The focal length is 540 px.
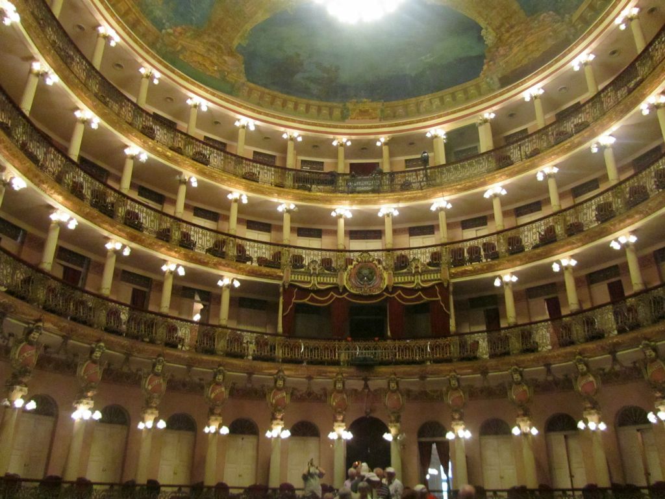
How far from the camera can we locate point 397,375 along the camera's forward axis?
22672mm

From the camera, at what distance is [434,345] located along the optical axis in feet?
76.6

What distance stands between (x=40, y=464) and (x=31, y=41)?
1447cm

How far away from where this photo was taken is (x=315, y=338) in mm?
23844

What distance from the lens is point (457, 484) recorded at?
2252 centimetres

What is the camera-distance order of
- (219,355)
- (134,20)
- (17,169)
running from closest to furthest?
(17,169)
(219,355)
(134,20)

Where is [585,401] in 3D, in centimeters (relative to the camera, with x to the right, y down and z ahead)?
(903, 541, 1942)

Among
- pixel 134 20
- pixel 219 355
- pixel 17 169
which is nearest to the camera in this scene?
pixel 17 169

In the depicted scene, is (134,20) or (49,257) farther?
(134,20)

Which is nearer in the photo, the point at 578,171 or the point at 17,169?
the point at 17,169

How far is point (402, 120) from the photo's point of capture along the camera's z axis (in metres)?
31.8

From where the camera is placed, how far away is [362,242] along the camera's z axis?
30.1m

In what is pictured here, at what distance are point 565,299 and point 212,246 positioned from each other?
640 inches

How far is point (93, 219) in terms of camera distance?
20750mm

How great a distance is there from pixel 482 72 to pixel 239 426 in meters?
22.3

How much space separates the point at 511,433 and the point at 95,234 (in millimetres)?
19016

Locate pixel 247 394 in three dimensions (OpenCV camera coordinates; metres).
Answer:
(-3.82, 6.50, 24.34)

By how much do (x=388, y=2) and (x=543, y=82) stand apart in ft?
31.9

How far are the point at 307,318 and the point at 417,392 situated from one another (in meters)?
6.54

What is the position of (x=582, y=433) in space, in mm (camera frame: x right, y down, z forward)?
(9939, 7283, 21594)

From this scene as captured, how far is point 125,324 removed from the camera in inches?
799

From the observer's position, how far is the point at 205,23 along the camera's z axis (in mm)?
28422
